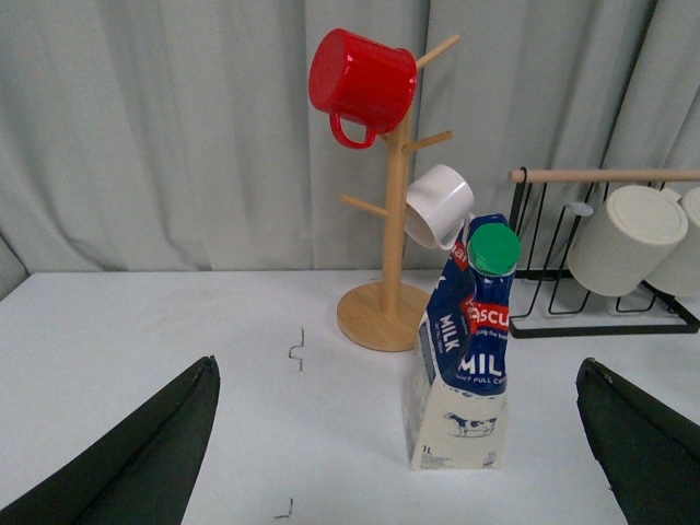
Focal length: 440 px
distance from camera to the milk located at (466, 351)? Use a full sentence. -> The distance from the camera to the milk located at (466, 351) is 0.273m.
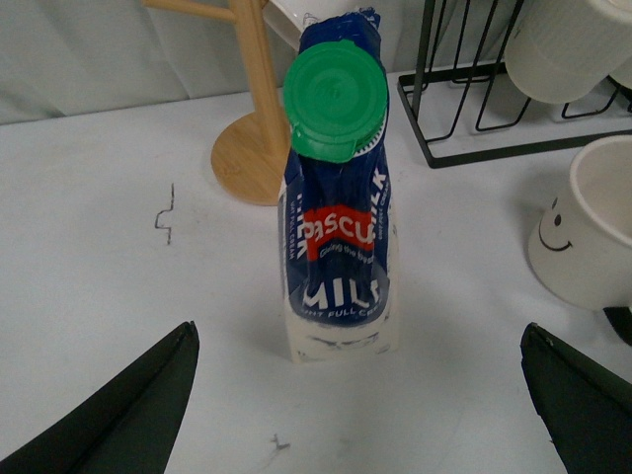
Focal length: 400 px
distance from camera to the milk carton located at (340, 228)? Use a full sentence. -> The distance from the camera to the milk carton located at (340, 228) is 0.133m.
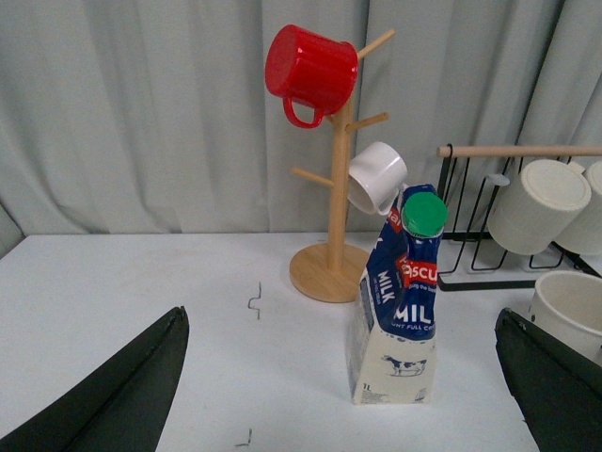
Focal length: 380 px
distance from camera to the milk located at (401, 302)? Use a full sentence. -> The distance from the camera to the milk located at (401, 302) is 0.271m.
